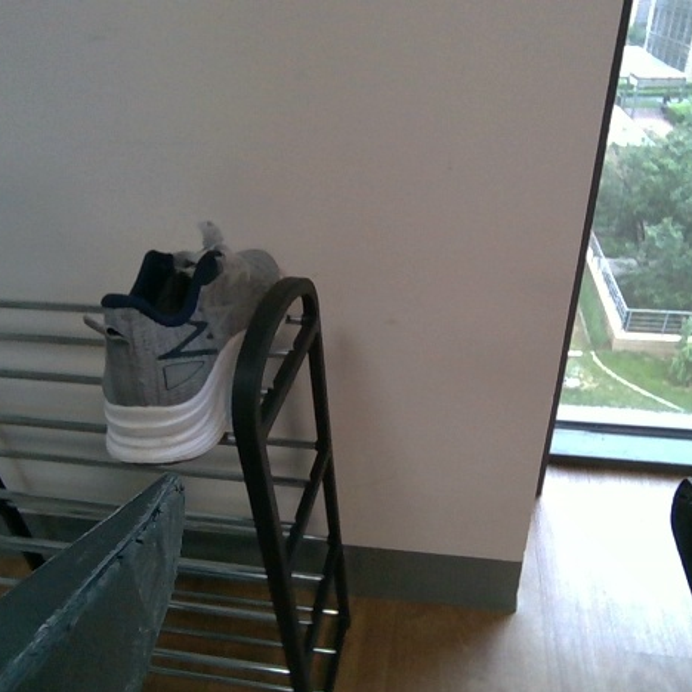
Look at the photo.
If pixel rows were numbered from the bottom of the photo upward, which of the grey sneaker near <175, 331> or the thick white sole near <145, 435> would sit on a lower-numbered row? The thick white sole.
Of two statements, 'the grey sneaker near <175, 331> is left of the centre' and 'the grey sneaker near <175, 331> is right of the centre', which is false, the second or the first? The second.
